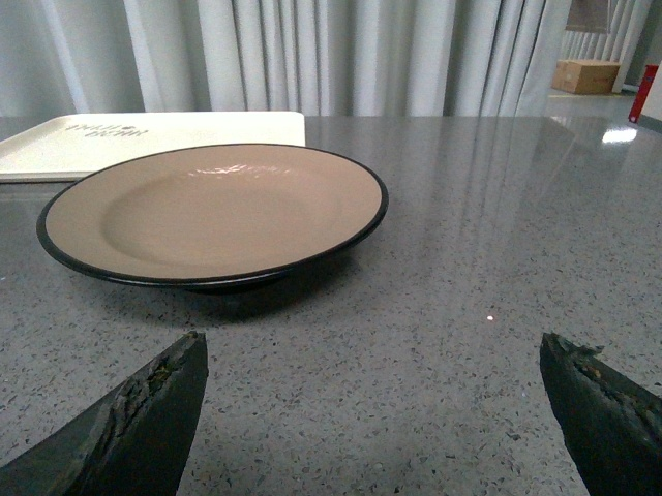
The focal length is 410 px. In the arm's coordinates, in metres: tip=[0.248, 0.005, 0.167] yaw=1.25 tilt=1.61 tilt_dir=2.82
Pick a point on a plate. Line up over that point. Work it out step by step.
Plate: at (223, 216)
Going straight down, the gripper lands: below the image
Error right in the image: about -0.095 m
Error up in the image: about 0.221 m
Image right, in the arm's axes = (cos(yaw), sin(yaw)) = (cos(1.25), sin(1.25)) = (0.315, 0.949)
Image up, in the arm's axes = (-sin(yaw), cos(yaw)) = (-0.949, 0.315)
Move = error right * image right + error up * image up = -0.095 * (0.315, 0.949) + 0.221 * (-0.949, 0.315) = (-0.240, -0.021) m
Target = tip + move = (0.248, 0.005) + (-0.240, -0.021) = (0.008, -0.016) m
Length of the move = sqrt((-0.240)^2 + (-0.021)^2) = 0.241 m
Lined up to begin with (within 0.02 m)? 0.241 >= 0.02, so no
